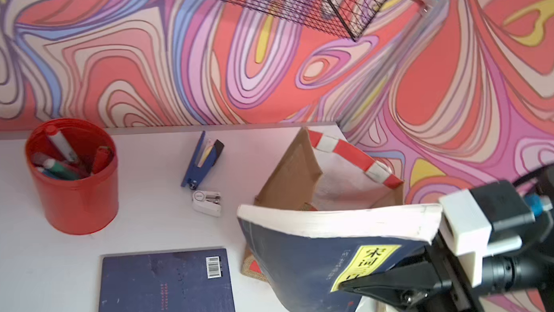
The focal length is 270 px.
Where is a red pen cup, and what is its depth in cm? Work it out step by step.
Position in the image: (80, 204)
Edges: (58, 119), (97, 230)
Span in pixels = √((97 − 58)² + (230 − 119)²) = 118 px
True span ≈ 17.4 cm
Distance from the camera = focal length × true span / span in pixels = 270 × 17.4 / 118 = 39.8 cm
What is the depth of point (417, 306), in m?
0.26
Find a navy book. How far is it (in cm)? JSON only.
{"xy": [173, 289], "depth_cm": 46.2}
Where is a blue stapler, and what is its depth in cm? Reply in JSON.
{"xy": [205, 155], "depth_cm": 63.8}
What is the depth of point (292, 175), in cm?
50.0
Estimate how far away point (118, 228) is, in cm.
48.3
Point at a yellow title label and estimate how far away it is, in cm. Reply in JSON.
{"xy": [369, 257], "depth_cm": 20.0}
